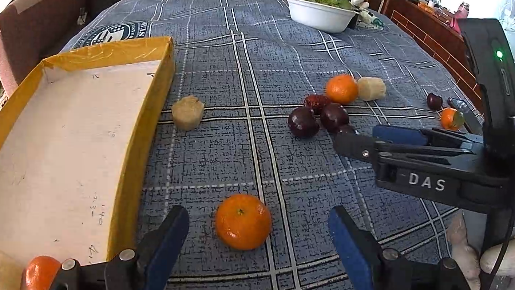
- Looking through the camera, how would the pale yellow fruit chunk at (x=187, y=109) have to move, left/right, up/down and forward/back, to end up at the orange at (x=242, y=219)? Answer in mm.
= right by 55 / down by 76 / back by 69
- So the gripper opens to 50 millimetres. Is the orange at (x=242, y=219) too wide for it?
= no
